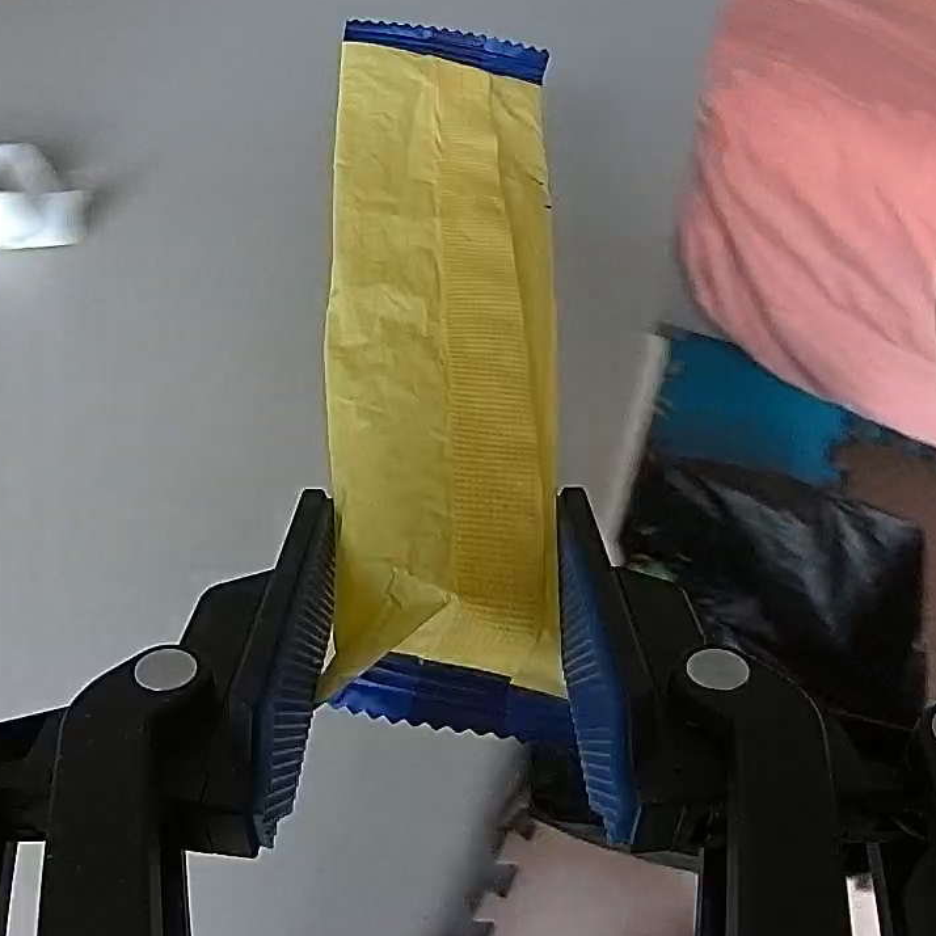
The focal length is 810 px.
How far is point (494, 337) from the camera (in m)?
0.126
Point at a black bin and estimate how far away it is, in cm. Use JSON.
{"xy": [781, 551], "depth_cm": 66.9}
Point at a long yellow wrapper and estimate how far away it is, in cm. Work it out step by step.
Pixel: (442, 316)
Edges: (324, 361), (555, 361)
Size in the image = 555 - 324 = 231 px
Physical size: about 3.6 cm
Distance = focal length * physical size / size in the image = 810 * 3.6 / 231 = 12.6 cm
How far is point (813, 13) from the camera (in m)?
0.677
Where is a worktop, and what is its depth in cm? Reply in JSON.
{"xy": [129, 235], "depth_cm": 21.4}
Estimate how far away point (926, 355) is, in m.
0.713
